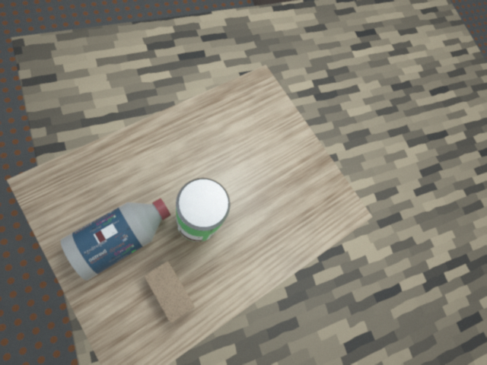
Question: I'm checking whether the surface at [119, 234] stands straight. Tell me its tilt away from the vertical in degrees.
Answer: 77

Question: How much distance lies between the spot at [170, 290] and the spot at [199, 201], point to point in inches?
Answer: 6

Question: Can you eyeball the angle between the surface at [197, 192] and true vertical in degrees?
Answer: 90

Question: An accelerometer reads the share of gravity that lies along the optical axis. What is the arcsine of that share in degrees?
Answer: 70

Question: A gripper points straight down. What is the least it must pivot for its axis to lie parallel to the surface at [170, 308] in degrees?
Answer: 90

